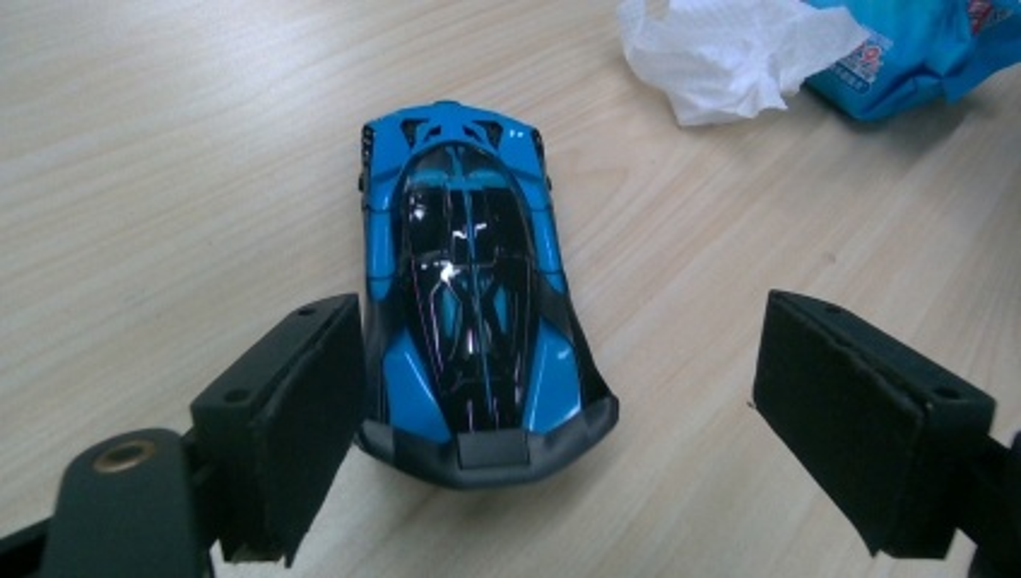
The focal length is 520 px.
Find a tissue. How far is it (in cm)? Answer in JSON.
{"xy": [723, 56], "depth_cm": 23.0}
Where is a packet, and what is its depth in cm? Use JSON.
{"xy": [913, 46], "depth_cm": 23.9}
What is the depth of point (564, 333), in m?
0.15
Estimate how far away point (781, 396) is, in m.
0.09
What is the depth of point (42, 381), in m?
0.15
